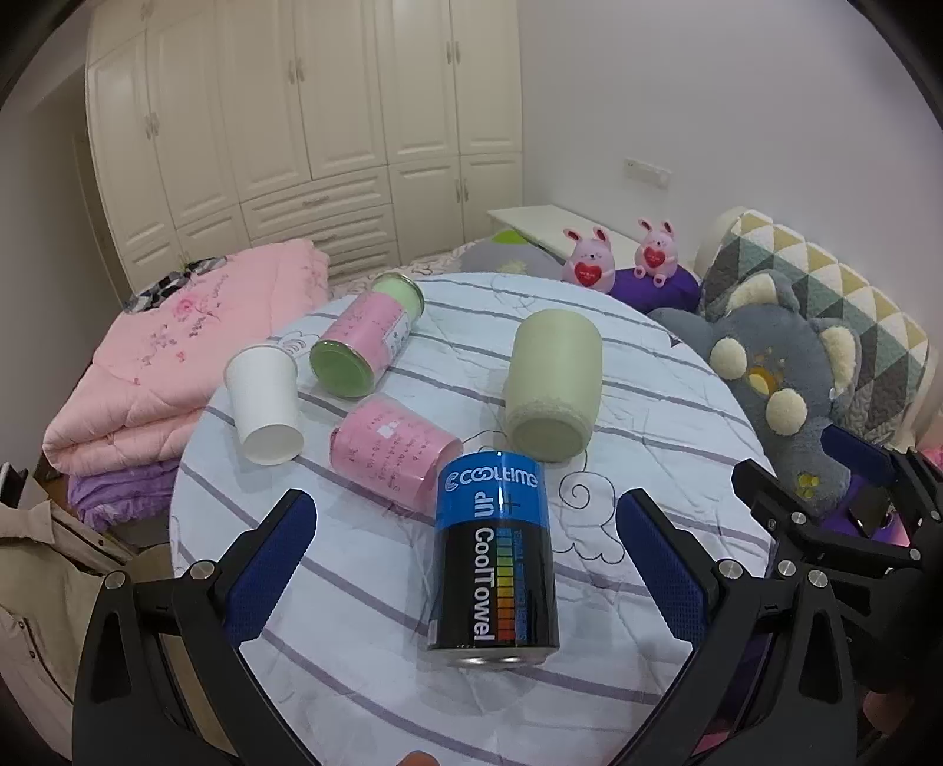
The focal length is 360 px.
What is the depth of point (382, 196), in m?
1.672
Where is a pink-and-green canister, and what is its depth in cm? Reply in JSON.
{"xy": [369, 330], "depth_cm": 30.5}
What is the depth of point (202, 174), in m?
1.200
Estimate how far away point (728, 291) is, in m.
0.691
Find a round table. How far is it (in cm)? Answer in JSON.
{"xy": [649, 413], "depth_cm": 28.8}
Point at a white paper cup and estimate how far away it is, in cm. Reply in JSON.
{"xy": [264, 407], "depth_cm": 24.7}
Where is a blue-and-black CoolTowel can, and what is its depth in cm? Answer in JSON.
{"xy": [497, 554], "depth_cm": 15.2}
